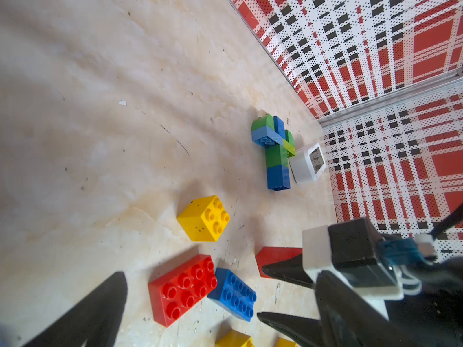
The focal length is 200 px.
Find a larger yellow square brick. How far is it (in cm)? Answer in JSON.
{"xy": [203, 219], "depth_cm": 18.5}
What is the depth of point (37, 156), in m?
0.13
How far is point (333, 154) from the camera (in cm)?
83.2
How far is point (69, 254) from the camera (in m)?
0.14
